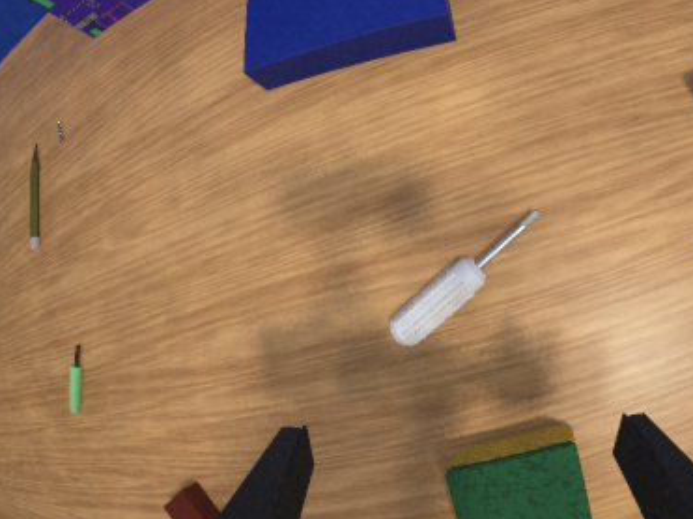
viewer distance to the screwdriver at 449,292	0.211 m
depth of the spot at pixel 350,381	0.245 m
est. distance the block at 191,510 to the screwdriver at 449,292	0.218 m
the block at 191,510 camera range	0.263 m
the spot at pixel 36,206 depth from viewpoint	0.376 m
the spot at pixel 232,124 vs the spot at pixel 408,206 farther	The spot at pixel 232,124
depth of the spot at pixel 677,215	0.185 m
